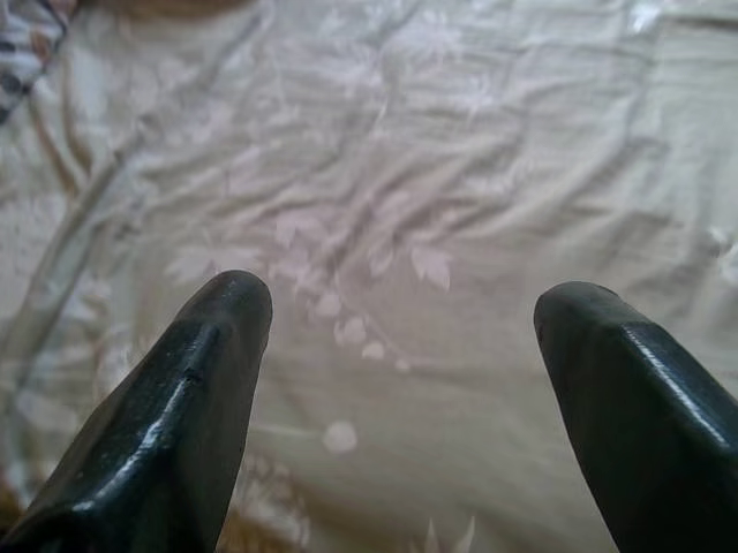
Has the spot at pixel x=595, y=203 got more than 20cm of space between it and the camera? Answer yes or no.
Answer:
yes
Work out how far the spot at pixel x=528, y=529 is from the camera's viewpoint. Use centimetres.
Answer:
28.7cm
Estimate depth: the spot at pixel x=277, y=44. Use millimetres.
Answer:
512mm
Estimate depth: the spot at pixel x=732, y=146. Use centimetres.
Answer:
44.9cm
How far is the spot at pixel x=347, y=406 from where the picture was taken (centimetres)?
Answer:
31.8cm
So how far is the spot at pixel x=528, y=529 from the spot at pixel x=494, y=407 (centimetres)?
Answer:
7.6cm
